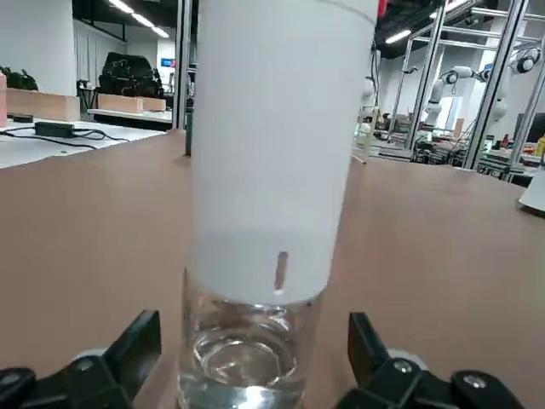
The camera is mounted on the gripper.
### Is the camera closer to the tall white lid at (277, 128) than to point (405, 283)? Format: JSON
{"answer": true}

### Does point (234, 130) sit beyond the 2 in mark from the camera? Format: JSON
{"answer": true}

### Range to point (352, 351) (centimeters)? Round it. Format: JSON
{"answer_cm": 13}

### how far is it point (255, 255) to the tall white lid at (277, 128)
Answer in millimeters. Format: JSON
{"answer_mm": 43}

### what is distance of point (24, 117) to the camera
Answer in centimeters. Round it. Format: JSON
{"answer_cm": 111}

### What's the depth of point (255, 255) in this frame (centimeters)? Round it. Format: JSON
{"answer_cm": 11}

